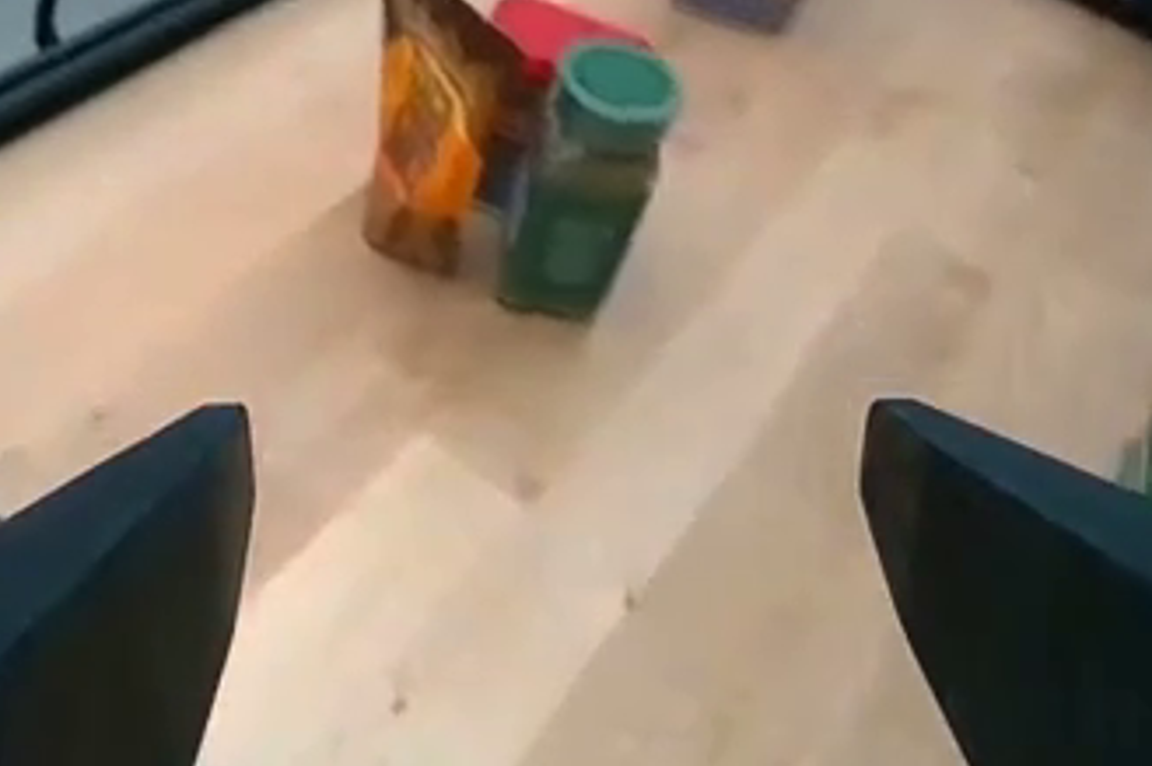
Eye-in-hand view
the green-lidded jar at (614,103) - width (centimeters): 4.3
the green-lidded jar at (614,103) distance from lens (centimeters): 37.6
